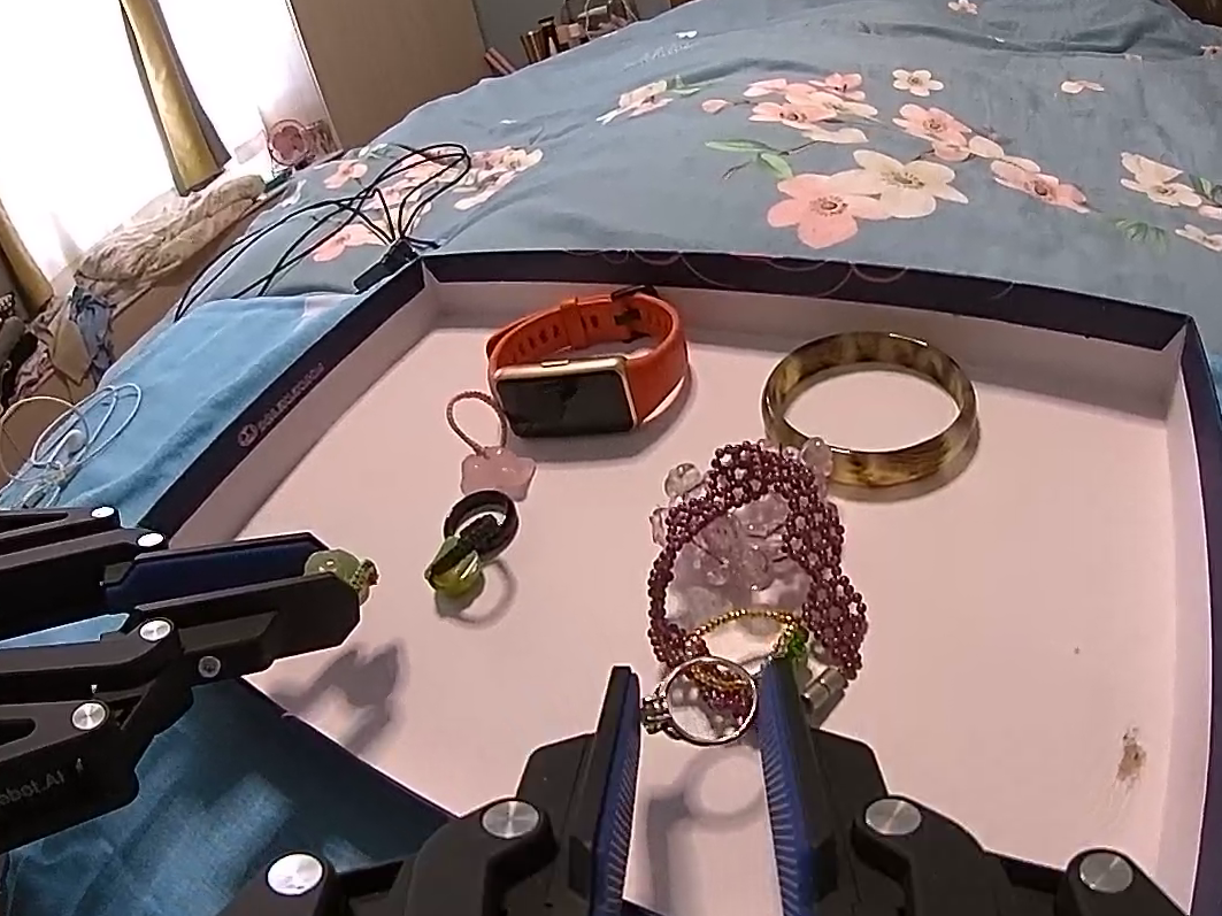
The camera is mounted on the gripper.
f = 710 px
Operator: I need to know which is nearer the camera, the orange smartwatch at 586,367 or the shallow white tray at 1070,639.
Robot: shallow white tray
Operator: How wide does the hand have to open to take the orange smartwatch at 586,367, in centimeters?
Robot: 6.1
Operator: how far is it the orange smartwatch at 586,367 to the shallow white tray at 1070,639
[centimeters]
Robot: 14.7
